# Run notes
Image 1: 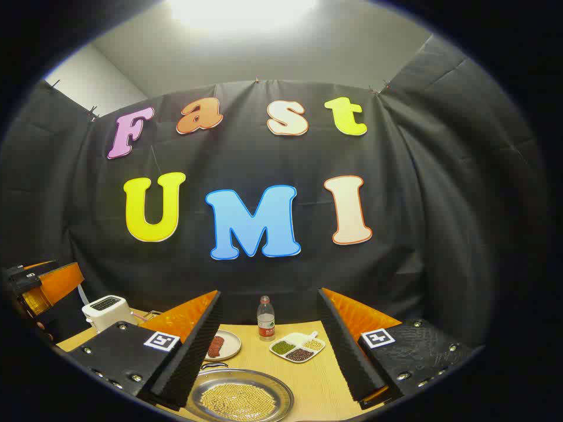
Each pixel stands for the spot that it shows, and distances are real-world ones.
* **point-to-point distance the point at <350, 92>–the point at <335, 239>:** 33.6 inches.
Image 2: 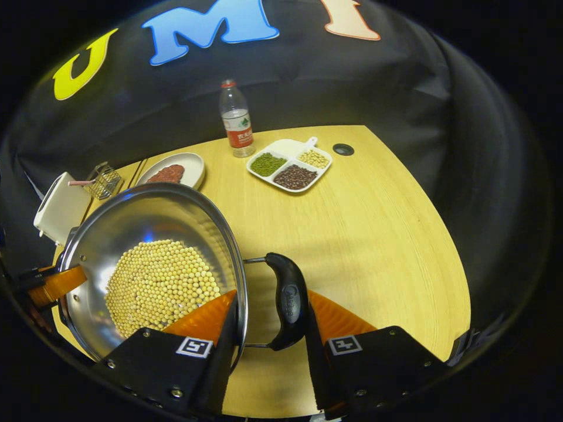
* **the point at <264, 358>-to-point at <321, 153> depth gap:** 9.0 inches.
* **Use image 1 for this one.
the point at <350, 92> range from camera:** 30.0 inches.
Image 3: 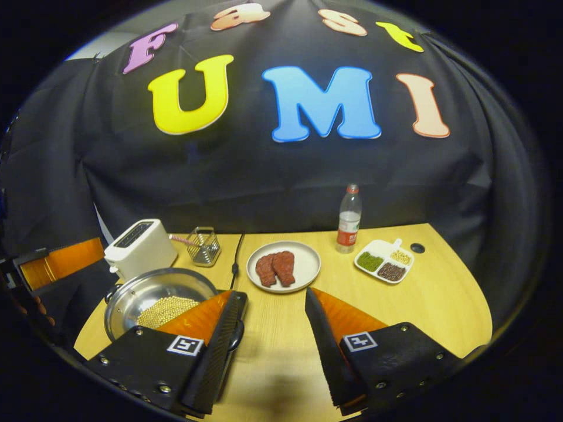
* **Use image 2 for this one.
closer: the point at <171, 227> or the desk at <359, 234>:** The point at <171, 227>.
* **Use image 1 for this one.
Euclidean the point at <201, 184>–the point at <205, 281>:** 17.1 inches.
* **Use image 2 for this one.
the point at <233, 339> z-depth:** 3.3 inches.
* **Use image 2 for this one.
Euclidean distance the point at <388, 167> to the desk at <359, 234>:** 9.1 inches.
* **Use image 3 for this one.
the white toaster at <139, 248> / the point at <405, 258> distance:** 29.1 inches.
